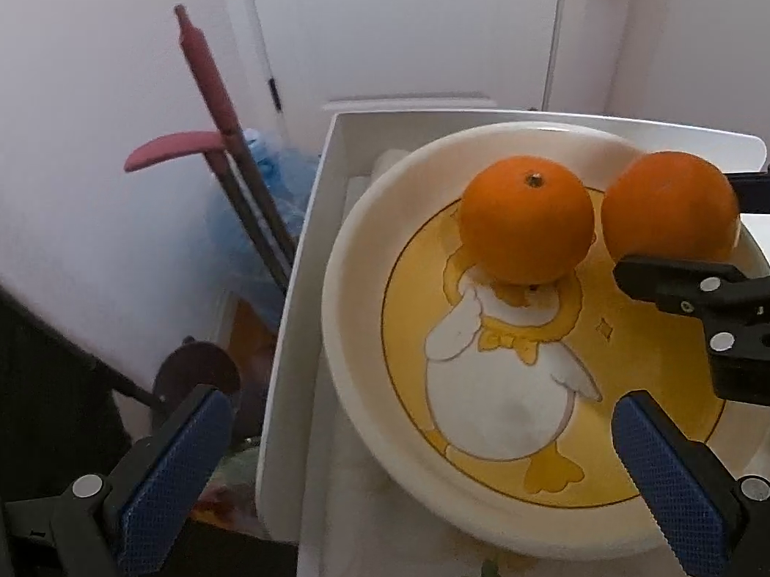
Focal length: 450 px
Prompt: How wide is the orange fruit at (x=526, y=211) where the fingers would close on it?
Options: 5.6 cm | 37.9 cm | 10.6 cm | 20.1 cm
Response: 5.6 cm

